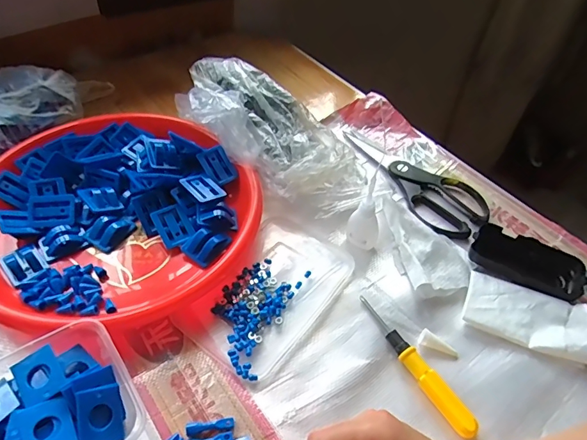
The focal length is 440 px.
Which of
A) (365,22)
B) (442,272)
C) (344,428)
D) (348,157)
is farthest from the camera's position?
(365,22)

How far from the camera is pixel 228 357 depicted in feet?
1.266

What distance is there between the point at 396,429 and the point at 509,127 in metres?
1.493

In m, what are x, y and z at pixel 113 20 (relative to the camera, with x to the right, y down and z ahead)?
(-0.292, -0.323, 0.713)

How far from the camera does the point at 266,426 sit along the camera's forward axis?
35.0 cm

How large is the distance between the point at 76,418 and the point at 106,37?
0.613m

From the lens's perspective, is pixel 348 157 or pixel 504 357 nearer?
pixel 504 357

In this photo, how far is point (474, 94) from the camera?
146.5cm

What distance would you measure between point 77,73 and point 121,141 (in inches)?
10.66

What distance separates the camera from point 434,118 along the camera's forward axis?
5.200ft

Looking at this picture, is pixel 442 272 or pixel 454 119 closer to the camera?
pixel 442 272

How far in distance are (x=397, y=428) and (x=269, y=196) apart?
11.52 inches

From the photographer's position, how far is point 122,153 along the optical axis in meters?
0.524

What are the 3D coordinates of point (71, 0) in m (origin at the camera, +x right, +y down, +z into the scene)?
(-0.340, -0.337, 0.674)

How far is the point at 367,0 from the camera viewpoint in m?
1.341

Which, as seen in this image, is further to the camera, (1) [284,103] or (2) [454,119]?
(2) [454,119]

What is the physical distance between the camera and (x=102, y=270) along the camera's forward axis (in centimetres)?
43.5

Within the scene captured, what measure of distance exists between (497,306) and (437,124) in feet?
4.231

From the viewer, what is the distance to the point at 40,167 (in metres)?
0.499

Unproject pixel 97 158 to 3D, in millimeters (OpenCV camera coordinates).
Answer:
(-224, -70, 504)

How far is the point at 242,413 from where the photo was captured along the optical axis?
357mm

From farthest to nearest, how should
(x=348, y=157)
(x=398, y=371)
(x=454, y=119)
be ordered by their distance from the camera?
(x=454, y=119) → (x=348, y=157) → (x=398, y=371)

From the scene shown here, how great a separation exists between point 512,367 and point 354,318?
14.8 centimetres
